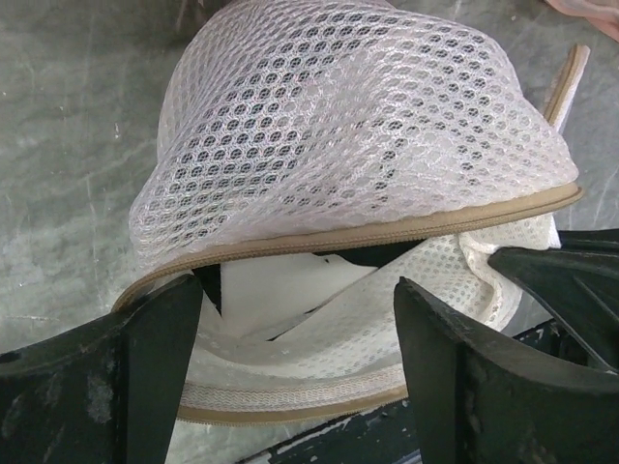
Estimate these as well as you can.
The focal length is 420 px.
What is the depth value of the point at x=439, y=260 in mm? -> Maybe 198 millimetres.
Depth reading at the point at x=501, y=409 in mm? -> Somewhere near 65 millimetres.
Determine whether the point at x=41, y=377 or the point at x=107, y=87 is closer to the camera. -> Should be the point at x=41, y=377.
Checking: how far is the point at x=106, y=277 from my camera right now in mm? -> Maybe 205 millimetres.
Report the depth value at the point at x=466, y=345. Answer in mm. -> Close to 84 millimetres.
Estimate the distance between the camera and the point at x=399, y=427. Answer in mm. -> Close to 316 millimetres.
How far does the point at x=466, y=345 sit from the point at x=41, y=377 in mm? -> About 76 millimetres apart.
